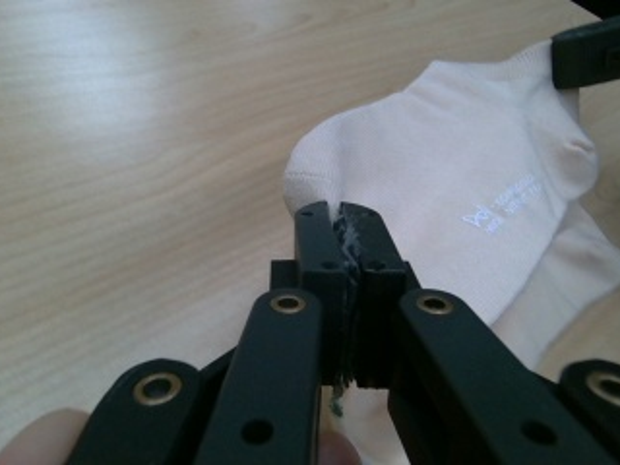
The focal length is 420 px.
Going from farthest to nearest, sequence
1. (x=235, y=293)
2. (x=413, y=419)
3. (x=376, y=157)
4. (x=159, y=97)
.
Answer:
(x=159, y=97) → (x=235, y=293) → (x=376, y=157) → (x=413, y=419)

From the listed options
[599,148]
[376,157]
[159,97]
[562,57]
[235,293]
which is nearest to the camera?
[376,157]

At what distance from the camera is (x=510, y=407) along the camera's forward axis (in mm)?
52

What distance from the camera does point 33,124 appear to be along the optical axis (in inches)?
7.39

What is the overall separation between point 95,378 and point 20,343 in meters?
0.028

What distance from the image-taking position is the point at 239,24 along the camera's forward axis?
11.09 inches

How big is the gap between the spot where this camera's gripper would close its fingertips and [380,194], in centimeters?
3.0

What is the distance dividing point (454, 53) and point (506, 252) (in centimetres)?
25.3

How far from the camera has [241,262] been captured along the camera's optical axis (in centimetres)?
17.0

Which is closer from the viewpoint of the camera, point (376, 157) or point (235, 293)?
point (376, 157)

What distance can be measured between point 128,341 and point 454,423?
0.389 feet

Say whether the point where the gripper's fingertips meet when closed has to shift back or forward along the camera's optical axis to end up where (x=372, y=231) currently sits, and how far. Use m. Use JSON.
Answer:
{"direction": "back", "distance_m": 0.019}

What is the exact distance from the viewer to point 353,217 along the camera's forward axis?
10.1 cm

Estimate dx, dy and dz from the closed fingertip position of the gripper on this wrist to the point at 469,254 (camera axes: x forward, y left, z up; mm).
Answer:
(10, -41, 1)

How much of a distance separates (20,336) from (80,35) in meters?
0.182

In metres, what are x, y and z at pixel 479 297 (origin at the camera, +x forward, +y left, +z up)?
(0.114, -0.045, -0.017)

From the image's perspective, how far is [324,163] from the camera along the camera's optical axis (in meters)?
0.117

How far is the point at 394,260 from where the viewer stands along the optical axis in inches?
3.31

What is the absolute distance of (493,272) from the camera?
0.121m

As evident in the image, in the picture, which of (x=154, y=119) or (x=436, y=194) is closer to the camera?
(x=436, y=194)

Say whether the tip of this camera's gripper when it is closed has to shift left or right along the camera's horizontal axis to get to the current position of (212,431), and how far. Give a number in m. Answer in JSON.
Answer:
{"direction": "left", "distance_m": 0.016}

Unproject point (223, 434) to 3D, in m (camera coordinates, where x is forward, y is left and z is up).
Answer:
(0.048, 0.010, -0.024)

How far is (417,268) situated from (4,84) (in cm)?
21.3

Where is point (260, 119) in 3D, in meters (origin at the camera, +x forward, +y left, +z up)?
(0.227, 0.027, 0.061)

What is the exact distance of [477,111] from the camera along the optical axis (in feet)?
0.547
